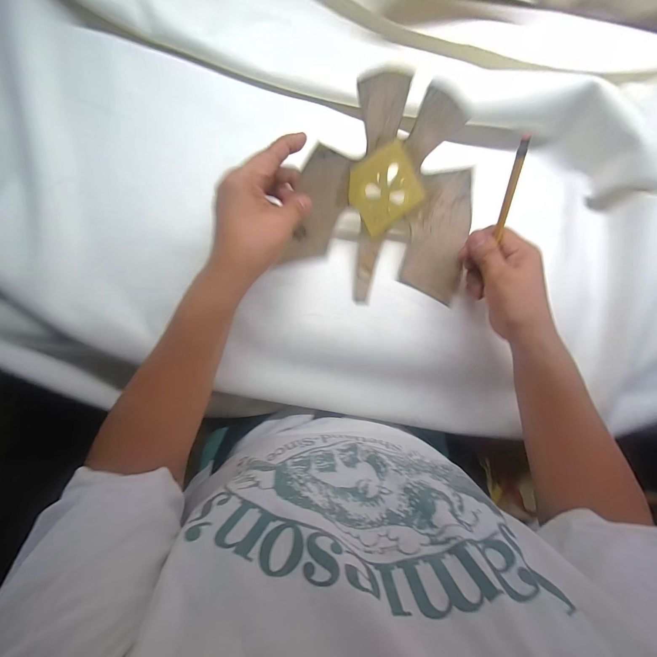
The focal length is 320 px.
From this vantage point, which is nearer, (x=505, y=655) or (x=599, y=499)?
(x=505, y=655)

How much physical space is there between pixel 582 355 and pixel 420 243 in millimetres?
251

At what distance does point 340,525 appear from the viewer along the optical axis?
0.756 feet

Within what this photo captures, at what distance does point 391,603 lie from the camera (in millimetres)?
189

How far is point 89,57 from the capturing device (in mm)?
359

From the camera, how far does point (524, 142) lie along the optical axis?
25.3 cm

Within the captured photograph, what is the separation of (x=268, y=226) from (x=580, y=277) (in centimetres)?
38.3

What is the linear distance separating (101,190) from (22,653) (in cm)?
38.5

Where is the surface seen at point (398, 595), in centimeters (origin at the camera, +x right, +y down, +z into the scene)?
(4.3, 16.2, 19.4)

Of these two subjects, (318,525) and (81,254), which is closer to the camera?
(318,525)

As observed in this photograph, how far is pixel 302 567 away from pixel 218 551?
54 mm

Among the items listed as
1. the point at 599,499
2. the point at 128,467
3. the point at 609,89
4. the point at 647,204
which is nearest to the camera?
the point at 128,467

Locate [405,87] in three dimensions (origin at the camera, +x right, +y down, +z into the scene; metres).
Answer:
(0.067, -0.209, 0.278)

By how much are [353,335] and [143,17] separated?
0.419 metres

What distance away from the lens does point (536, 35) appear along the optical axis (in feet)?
1.170

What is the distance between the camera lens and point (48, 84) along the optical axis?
13.71 inches

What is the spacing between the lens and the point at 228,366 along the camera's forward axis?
1.141 feet

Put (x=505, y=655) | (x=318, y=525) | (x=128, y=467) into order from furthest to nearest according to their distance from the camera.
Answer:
1. (x=128, y=467)
2. (x=318, y=525)
3. (x=505, y=655)

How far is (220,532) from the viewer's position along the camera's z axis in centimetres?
21.0

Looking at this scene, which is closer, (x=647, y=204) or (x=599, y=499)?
(x=599, y=499)

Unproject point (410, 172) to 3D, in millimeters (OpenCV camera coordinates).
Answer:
(84, -159, 326)

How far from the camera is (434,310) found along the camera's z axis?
383 mm

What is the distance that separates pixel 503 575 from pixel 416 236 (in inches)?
11.99
